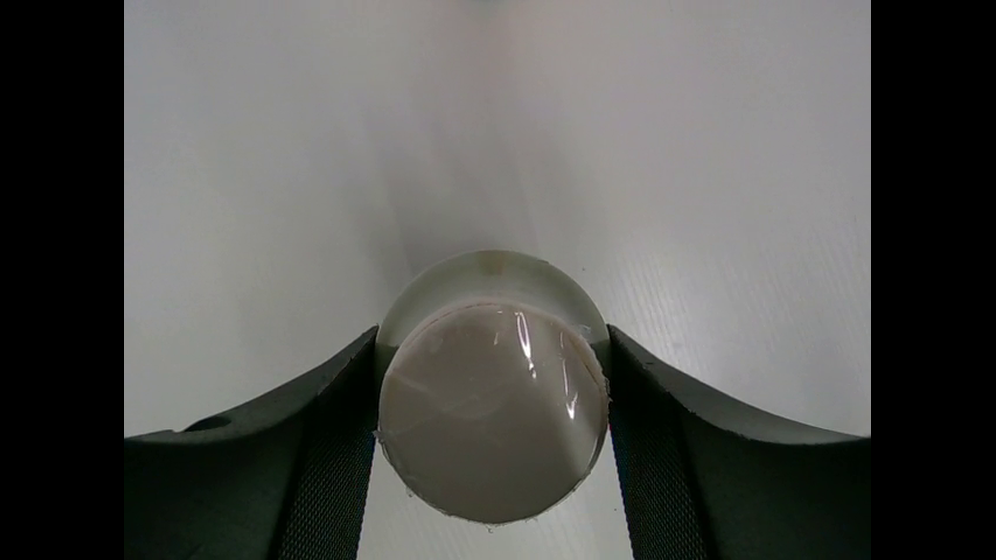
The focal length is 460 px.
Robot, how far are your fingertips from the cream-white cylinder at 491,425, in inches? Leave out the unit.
2.1
